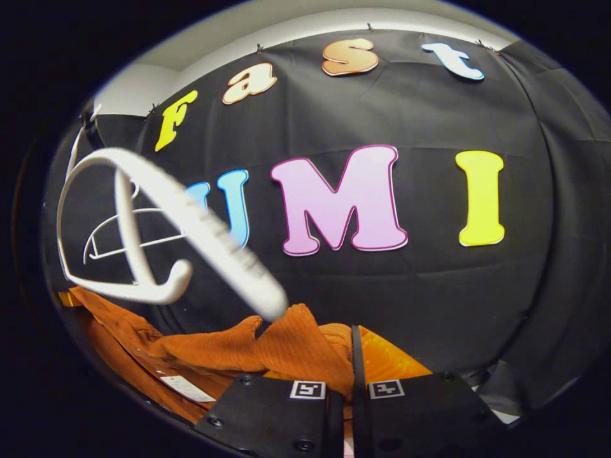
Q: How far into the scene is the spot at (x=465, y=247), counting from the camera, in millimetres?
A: Roughly 411 millimetres.
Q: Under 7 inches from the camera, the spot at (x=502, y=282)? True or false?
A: False.
